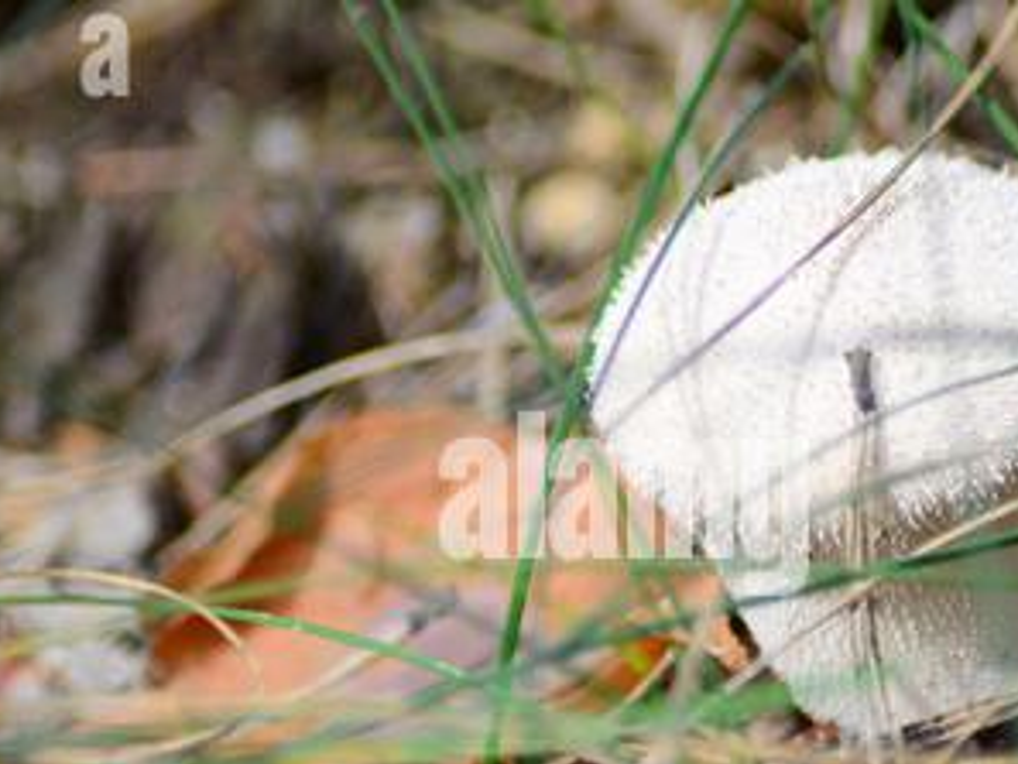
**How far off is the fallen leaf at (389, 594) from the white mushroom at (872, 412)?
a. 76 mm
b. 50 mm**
a. 76 mm

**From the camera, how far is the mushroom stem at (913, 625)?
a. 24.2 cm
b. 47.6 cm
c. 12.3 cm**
a. 24.2 cm

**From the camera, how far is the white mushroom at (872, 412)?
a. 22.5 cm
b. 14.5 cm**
a. 22.5 cm

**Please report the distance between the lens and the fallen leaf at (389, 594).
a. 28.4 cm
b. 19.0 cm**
a. 28.4 cm

